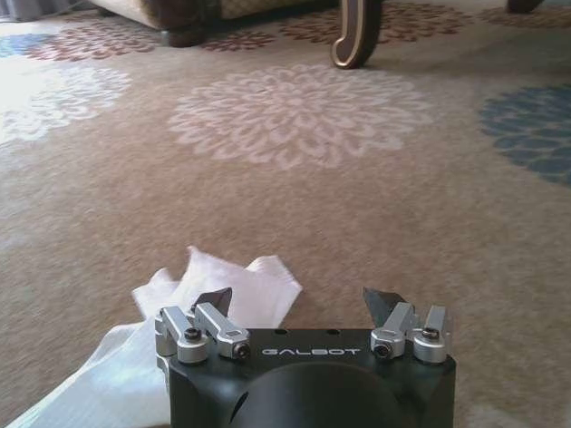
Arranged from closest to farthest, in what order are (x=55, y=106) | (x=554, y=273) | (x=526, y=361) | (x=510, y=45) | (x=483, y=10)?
(x=526, y=361) < (x=554, y=273) < (x=55, y=106) < (x=510, y=45) < (x=483, y=10)

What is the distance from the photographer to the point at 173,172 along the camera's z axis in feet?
1.509

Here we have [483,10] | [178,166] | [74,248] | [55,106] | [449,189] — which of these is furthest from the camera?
[483,10]

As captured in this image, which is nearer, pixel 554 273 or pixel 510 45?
pixel 554 273

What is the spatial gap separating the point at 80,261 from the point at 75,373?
0.423 feet

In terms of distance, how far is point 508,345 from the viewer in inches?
9.93

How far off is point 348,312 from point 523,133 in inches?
15.23

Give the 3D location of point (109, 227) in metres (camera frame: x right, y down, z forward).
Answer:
(-0.192, 0.014, 0.381)

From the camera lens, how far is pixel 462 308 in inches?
10.95

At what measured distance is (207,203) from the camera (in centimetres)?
40.4

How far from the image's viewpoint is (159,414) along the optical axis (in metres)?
0.221

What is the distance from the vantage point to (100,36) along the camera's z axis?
45.70 inches

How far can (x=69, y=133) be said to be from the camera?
575 millimetres

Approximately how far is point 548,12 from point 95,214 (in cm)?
124.4

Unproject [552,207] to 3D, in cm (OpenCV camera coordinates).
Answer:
(27.5, -0.7, 36.4)

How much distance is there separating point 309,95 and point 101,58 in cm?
65.4

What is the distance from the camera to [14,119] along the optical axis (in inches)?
25.35

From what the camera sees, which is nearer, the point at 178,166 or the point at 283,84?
the point at 178,166

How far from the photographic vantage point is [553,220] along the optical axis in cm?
34.8

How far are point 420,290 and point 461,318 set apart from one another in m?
0.036

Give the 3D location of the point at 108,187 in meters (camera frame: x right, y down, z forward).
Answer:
(-0.224, -0.034, 0.442)

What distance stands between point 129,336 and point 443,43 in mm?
888

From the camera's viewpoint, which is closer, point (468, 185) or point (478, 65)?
point (468, 185)
